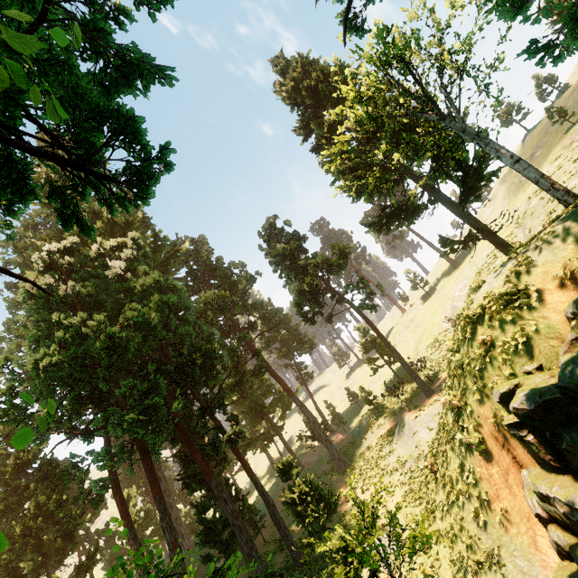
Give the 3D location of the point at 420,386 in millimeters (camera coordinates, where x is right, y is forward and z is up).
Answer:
(11559, 25422, -8540)

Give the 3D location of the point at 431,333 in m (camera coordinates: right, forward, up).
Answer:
(18.40, 37.38, -5.78)

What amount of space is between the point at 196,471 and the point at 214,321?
14653 mm

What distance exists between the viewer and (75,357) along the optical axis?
728 inches

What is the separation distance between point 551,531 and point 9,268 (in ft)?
211

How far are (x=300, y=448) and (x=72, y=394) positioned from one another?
3523cm

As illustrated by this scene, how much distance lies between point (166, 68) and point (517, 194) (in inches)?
1879

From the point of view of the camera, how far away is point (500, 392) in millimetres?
8305

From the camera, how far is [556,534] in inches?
295

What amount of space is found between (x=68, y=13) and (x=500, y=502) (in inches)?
708

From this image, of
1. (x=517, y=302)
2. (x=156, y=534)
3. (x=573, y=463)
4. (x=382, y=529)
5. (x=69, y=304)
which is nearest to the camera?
(x=573, y=463)

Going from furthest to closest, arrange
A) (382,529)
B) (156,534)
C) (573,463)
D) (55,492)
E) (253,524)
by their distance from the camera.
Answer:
(156,534) > (55,492) > (253,524) > (382,529) > (573,463)

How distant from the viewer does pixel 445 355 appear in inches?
1227

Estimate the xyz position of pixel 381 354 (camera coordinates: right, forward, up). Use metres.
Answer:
(12.03, 37.56, -8.51)

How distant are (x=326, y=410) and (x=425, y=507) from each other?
50.2 m

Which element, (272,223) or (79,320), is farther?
(272,223)

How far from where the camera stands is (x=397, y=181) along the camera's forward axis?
23.8 meters

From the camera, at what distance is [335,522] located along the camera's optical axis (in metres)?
21.1

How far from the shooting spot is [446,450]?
13.5 meters

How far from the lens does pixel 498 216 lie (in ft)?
139

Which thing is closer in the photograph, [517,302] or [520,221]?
[517,302]

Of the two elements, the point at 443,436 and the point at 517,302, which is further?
the point at 443,436

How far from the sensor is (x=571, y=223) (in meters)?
8.49
